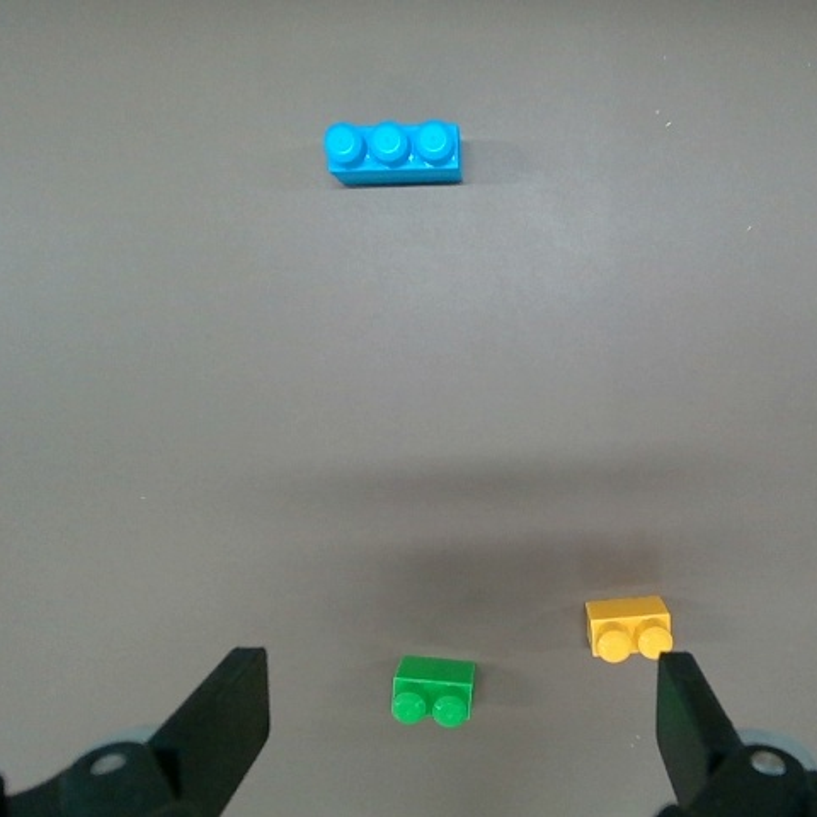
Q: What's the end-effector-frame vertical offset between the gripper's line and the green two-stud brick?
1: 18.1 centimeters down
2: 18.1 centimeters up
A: 1
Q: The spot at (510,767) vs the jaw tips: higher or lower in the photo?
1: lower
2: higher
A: 1
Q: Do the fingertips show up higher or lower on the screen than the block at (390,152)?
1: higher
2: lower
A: 2
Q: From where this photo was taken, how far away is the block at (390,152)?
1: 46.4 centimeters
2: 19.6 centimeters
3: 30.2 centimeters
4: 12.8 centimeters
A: 1
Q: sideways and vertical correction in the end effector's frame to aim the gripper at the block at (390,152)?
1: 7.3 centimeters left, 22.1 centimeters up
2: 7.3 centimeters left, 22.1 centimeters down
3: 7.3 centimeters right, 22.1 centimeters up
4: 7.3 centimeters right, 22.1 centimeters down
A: 1
